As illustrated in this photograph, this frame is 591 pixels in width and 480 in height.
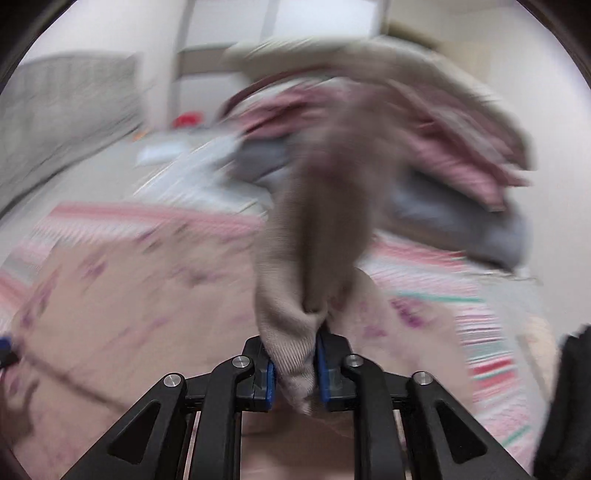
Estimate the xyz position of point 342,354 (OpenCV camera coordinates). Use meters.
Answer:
(0.018, 0.038, 0.081)

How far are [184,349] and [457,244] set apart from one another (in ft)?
2.029

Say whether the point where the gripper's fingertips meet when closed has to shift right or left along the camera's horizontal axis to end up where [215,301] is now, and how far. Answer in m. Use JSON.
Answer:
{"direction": "left", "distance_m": 0.098}

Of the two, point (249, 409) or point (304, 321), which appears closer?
point (249, 409)

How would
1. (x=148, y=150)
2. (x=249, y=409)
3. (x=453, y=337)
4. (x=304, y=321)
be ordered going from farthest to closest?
1. (x=148, y=150)
2. (x=453, y=337)
3. (x=304, y=321)
4. (x=249, y=409)

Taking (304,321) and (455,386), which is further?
(455,386)

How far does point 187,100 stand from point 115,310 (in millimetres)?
2042

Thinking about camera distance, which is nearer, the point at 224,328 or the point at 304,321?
the point at 304,321

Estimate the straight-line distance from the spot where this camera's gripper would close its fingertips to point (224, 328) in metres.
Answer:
0.135

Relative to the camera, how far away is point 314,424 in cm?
16.2

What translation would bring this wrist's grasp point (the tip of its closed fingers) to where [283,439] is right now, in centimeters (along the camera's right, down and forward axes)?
(-1.2, 11.9, 1.9)

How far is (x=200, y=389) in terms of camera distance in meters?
0.064

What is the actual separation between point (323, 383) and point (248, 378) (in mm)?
26

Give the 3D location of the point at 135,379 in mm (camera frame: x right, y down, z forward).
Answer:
(-158, 119, 157)

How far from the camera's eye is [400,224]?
0.498 metres

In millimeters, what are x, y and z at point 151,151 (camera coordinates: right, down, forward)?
(-603, -440, 732)

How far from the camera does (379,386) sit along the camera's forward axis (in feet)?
0.200

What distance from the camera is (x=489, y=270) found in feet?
1.539

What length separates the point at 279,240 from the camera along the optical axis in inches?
3.57

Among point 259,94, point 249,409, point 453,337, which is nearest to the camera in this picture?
point 249,409

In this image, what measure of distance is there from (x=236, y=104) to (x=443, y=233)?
0.625 meters

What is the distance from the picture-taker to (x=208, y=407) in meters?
0.051

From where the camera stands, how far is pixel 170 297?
0.800 feet

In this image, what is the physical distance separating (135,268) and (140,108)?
1406mm

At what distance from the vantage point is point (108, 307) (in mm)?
205

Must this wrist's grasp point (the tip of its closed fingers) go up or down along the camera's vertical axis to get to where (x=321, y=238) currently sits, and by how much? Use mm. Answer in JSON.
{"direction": "up", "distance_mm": 44}

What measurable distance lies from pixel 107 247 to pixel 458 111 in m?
0.748
